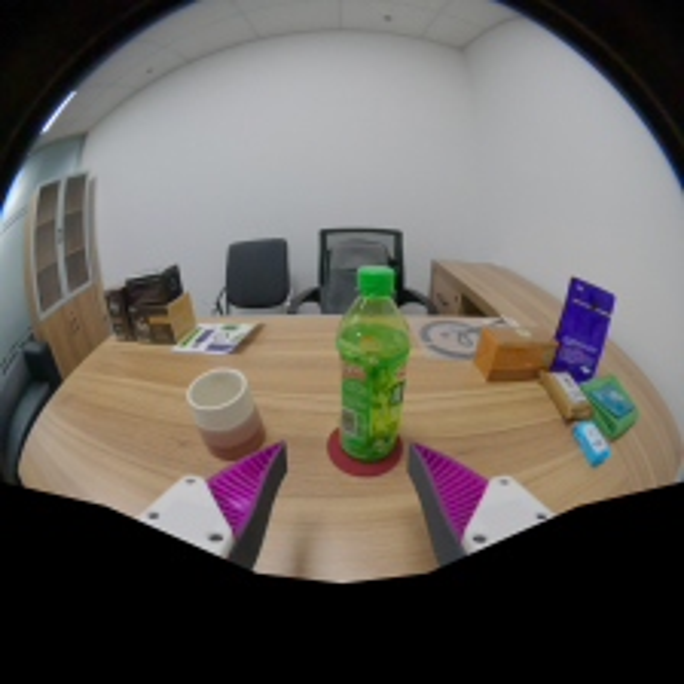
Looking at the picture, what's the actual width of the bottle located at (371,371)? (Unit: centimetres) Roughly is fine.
around 5 cm
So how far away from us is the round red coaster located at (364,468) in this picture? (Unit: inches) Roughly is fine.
around 11 in
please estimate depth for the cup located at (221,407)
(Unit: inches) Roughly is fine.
around 9 in
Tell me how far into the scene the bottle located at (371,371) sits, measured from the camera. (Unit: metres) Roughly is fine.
around 0.21 m
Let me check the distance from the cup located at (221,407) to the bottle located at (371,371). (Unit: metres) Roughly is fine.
around 0.15 m
